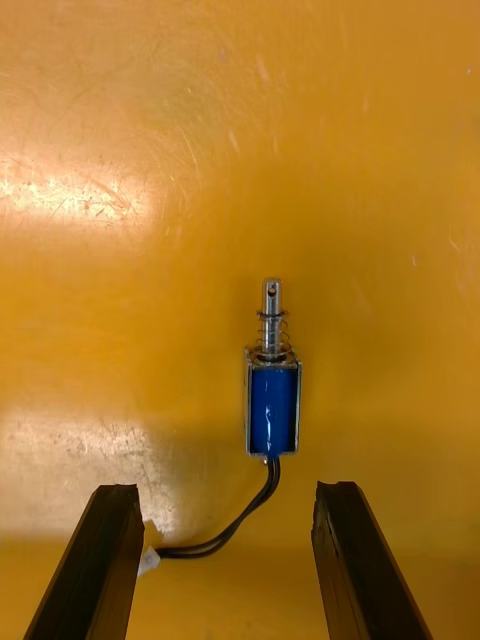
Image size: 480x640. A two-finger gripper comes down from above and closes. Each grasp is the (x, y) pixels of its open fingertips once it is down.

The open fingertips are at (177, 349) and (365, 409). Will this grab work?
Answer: Yes

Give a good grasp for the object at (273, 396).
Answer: [[209, 366], [333, 363]]

